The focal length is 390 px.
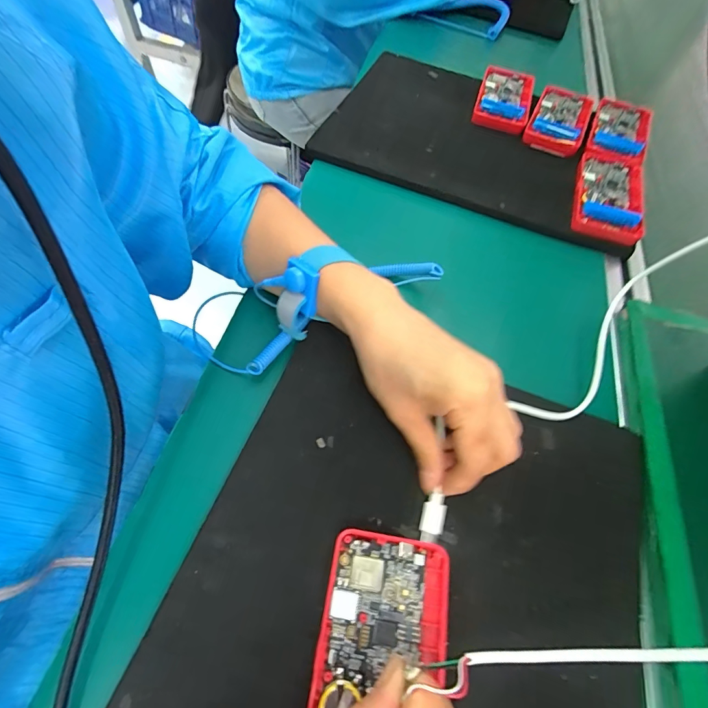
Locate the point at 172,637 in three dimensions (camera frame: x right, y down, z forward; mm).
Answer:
(-91, 142, 196)

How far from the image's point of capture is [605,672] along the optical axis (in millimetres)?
203

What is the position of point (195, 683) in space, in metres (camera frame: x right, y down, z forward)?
(-0.076, 0.158, 0.187)

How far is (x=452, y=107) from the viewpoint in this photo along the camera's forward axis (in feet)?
1.51

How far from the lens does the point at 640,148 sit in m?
0.43

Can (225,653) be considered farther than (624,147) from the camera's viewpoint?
No

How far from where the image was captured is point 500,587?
0.22 m

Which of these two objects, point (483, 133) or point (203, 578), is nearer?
point (203, 578)

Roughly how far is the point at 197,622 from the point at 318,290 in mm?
192

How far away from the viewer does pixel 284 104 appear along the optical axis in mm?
776

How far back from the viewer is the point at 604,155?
424 mm

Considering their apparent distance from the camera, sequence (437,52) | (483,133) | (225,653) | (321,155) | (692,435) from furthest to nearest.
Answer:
1. (437,52)
2. (483,133)
3. (321,155)
4. (692,435)
5. (225,653)

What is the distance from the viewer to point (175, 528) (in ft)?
0.86

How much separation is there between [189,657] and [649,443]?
31.1cm

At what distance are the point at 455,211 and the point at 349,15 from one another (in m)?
0.44

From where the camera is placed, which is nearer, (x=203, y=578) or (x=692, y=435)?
(x=203, y=578)

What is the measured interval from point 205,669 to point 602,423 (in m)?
0.28

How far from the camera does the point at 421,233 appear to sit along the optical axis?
428 mm

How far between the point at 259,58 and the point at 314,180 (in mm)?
492

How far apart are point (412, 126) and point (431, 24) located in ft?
1.01

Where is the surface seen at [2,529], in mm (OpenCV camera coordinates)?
(-145, 72, 162)

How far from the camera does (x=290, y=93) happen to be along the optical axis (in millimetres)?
758

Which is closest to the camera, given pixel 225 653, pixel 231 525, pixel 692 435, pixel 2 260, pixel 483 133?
pixel 2 260
